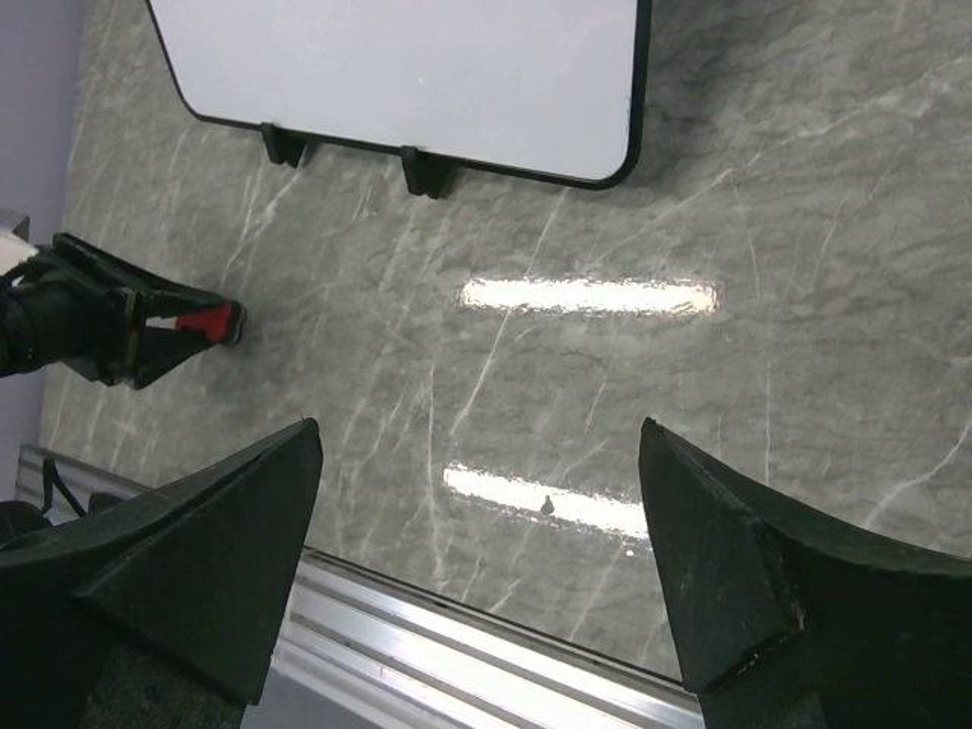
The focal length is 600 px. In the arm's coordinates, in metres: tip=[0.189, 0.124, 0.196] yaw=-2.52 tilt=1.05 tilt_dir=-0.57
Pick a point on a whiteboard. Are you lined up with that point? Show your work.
Whiteboard: pixel (514, 84)
Going straight down, the gripper lands at: (691, 416)
Offset right in the picture: about -0.072 m
Offset up in the picture: about 0.174 m
Picture right, in the arm's axes = (cos(yaw), sin(yaw)) = (cos(-2.52), sin(-2.52)) = (-0.813, -0.582)
Picture up, in the arm's axes = (-sin(yaw), cos(yaw)) = (0.582, -0.813)
Move = offset right * picture right + offset up * picture up = -0.072 * (-0.813, -0.582) + 0.174 * (0.582, -0.813) = (0.160, -0.100) m
Goal = tip + move = (0.189, 0.124) + (0.160, -0.100) = (0.349, 0.024) m
Length of the move = sqrt(0.160^2 + (-0.100)^2) = 0.189 m
Lined up (within 0.02 m)? 0.189 >= 0.02, so no
